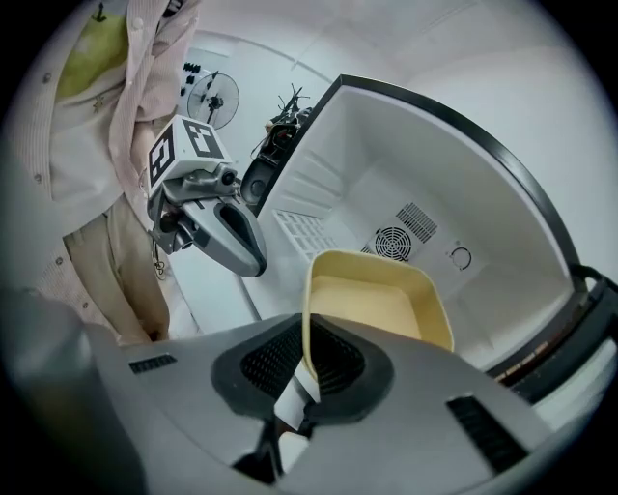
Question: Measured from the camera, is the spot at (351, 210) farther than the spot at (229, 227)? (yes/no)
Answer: yes

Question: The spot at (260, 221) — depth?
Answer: about 27.7 centimetres

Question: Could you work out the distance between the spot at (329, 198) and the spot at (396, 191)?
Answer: about 16.0 centimetres

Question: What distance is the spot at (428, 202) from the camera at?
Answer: about 25.8 centimetres

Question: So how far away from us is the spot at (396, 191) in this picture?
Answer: about 30.0 centimetres

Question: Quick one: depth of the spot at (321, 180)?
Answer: about 27.9 centimetres

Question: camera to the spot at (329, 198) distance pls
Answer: about 34.5 centimetres

